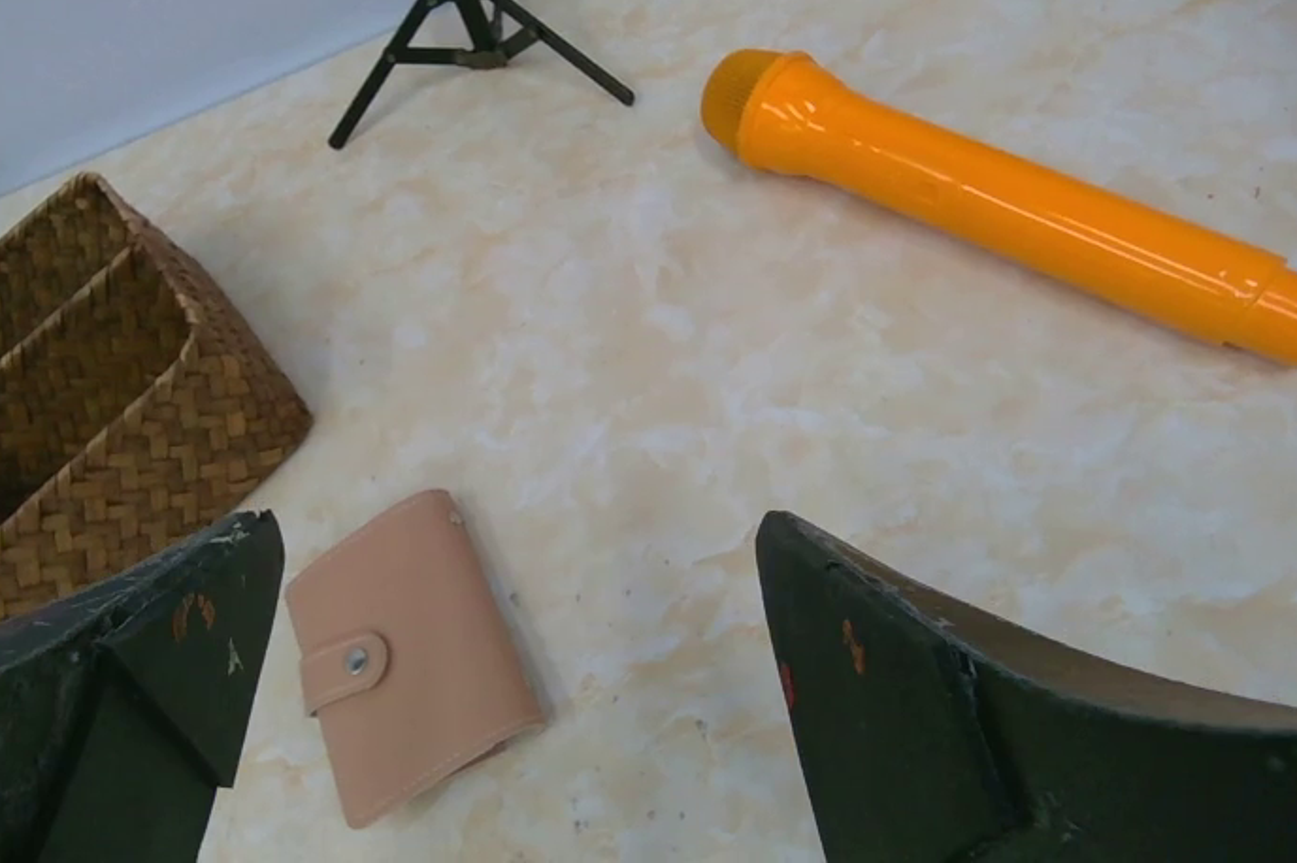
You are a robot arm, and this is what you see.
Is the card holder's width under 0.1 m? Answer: yes
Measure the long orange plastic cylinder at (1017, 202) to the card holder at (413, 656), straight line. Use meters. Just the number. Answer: 0.267
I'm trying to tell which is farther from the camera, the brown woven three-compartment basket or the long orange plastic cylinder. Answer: brown woven three-compartment basket
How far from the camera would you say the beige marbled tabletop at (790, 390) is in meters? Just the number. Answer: 0.316
